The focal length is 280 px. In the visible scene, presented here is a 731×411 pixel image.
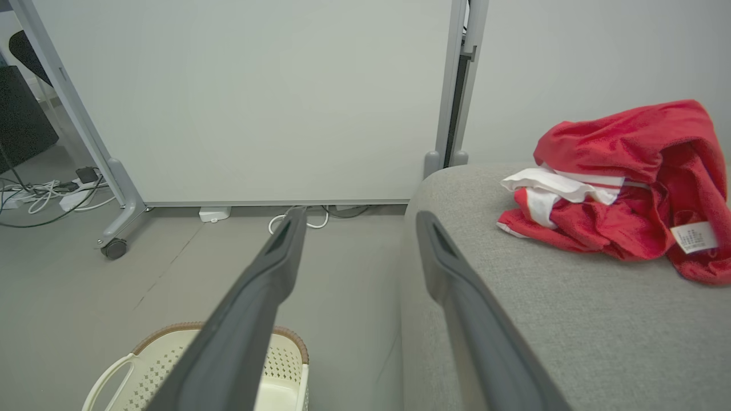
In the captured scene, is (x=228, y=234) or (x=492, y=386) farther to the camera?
(x=228, y=234)

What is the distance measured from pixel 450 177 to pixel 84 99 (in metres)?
0.958

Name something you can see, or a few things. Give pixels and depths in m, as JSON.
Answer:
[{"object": "seat", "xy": [571, 320], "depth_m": 0.225}]

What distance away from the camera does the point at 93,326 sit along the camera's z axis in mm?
630

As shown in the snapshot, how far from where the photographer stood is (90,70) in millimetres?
670

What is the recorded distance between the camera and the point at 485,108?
0.689 meters

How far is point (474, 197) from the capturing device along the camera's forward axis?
15.23 inches

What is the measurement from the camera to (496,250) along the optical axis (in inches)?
11.89

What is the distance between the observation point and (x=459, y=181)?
0.435 metres

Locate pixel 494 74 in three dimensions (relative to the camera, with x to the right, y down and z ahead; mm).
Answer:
(306, -301, 641)

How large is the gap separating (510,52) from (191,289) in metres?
0.961

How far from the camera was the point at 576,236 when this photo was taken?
265mm

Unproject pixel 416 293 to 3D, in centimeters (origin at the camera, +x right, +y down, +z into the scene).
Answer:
(6.6, 11.3, 34.9)

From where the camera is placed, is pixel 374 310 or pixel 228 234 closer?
pixel 374 310

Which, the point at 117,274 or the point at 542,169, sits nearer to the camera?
the point at 542,169

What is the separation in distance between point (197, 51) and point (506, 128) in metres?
0.779

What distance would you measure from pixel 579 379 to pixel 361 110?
0.654 metres

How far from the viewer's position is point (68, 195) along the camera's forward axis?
1088 millimetres
